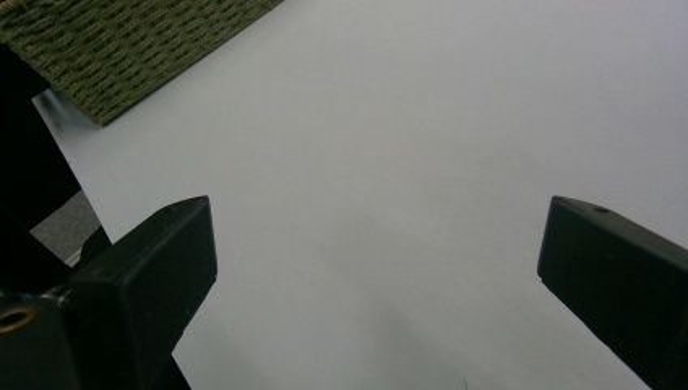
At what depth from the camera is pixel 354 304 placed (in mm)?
195

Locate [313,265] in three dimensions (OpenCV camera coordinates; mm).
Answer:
(-18, 43, 215)

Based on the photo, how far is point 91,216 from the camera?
3.832 ft

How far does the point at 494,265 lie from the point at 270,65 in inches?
11.26

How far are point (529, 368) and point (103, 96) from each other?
1.403ft

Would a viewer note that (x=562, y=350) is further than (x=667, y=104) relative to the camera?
No

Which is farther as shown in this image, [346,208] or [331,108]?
[331,108]

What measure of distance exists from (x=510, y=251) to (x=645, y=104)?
0.133 m

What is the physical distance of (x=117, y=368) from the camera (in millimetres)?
60

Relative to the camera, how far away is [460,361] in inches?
6.52

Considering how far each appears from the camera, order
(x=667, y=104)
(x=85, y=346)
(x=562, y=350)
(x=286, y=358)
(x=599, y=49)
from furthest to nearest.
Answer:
(x=599, y=49) > (x=667, y=104) > (x=286, y=358) > (x=562, y=350) > (x=85, y=346)

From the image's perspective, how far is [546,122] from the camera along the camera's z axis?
0.229 meters

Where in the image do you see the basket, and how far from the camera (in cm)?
(138,41), 35.9 cm

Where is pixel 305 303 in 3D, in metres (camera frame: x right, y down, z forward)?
(-0.022, 0.062, 0.203)

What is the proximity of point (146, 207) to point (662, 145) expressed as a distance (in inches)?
13.95

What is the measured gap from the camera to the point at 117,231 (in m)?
0.279

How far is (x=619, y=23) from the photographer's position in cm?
26.2

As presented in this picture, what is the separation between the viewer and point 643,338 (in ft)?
0.216
